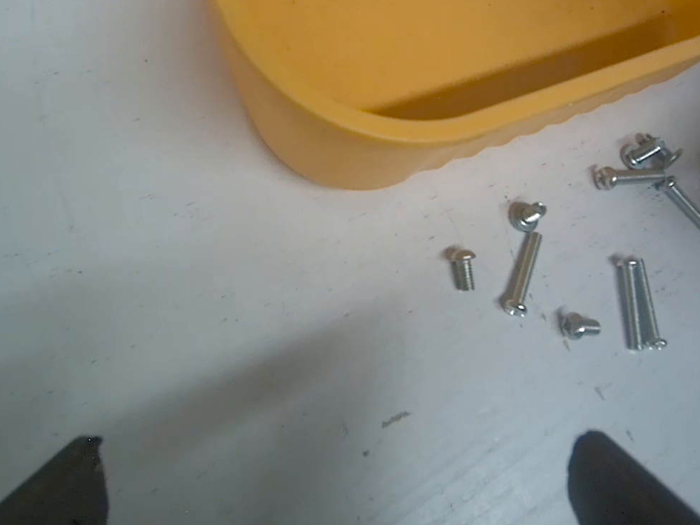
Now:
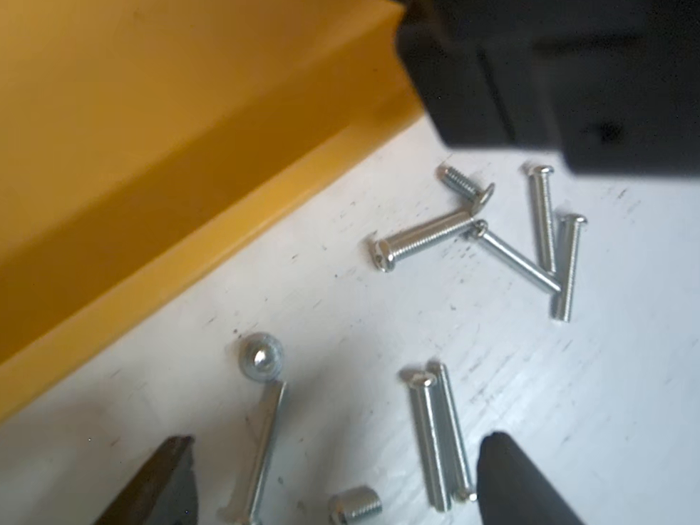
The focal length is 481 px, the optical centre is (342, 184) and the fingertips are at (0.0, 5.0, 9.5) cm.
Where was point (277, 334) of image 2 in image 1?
[532, 207]
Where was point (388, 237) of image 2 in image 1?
[607, 167]
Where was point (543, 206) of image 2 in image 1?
out of view
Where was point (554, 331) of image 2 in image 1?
out of view
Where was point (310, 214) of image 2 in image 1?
[554, 140]
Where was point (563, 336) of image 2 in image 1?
out of view
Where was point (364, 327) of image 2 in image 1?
[586, 221]
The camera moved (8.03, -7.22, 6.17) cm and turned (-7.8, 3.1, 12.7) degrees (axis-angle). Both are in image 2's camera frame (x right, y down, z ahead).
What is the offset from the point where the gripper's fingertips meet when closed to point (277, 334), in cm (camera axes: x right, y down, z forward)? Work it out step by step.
Match in image 1: (532, 207)
Lens distortion: small
With the camera's turn undone = (532, 207) rotated by (7.8, -3.1, -12.7) degrees = (497, 103)
Parallax in y = 103 - 334 = -231 px
Pixels from centre = 103 - 184 = -81 px
Depth = (focal length × move down - pixels from centre × move ahead) / parallax = (481 × (-7.22) - (-81) × 6.17) / (-231) = (-3472.82 - (-499.77)) / (-231) = -2973.05 / (-231) = 12.9 cm
Right of the camera ≈ -1.7 cm
Down from the camera ≈ 3.8 cm
Offset = (right, down, depth) - fingertips = (-1.7, 3.8, 12.9) - (0.0, 5.0, 9.5) = (-1.7, -1.2, 3.4) cm
Between the fingers? no
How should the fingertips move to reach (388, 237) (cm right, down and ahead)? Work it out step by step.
Match in image 1: (607, 167)
Lens distortion: small
With the camera's turn undone = (607, 167) rotated by (7.8, -3.1, -12.7) degrees = (562, 47)
Parallax in y = 47 - 237 = -190 px
Pixels from centre = 47 - 184 = -137 px
Depth = (focal length × move down - pixels from centre × move ahead) / parallax = (481 × (-7.22) - (-137) × 6.17) / (-190) = (-3472.82 - (-845.29)) / (-190) = -2627.53 / (-190) = 13.8 cm
Right of the camera = (x - centre x) × depth / focal length = (388 - 342) × 13.8 / 481 = 1.3 cm
Down from the camera = (y - centre y) × depth / focal length = (237 - 184) × 13.8 / 481 = 1.5 cm
Offset = (right, down, depth) - fingertips = (1.3, 1.5, 13.8) - (0.0, 5.0, 9.5) = (1.3, -3.5, 4.3) cm
Between the fingers? no
